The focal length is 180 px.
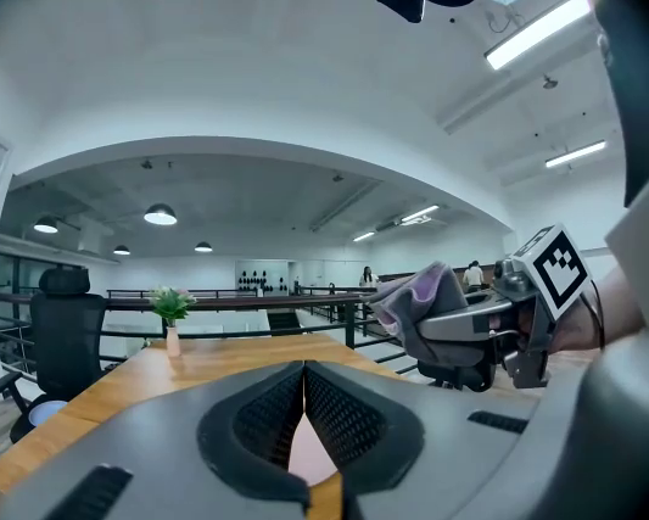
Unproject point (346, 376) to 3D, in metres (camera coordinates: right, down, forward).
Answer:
(0.012, 0.058, 0.082)

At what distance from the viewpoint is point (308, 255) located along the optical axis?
537.8 cm

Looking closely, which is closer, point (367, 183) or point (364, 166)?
point (364, 166)

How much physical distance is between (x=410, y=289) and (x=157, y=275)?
20.178 feet

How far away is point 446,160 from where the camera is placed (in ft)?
7.458

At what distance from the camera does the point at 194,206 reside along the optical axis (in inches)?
147.56

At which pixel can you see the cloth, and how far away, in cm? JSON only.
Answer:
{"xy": [413, 300], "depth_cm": 18.9}

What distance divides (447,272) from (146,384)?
0.788 meters

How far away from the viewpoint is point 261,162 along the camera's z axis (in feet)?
9.828

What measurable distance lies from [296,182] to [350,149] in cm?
238.5

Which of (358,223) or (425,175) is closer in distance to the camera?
(425,175)

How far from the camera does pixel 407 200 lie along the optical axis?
4614 mm

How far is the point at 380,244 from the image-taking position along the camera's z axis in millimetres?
5891

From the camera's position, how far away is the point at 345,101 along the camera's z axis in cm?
163.6

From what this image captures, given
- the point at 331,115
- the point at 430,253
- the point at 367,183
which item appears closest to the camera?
the point at 331,115

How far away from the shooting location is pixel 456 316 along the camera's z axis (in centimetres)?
16.5

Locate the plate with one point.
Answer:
(308,453)

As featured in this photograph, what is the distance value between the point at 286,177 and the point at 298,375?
3.902 meters

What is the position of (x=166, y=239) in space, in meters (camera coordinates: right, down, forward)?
(-4.546, -0.669, 4.166)
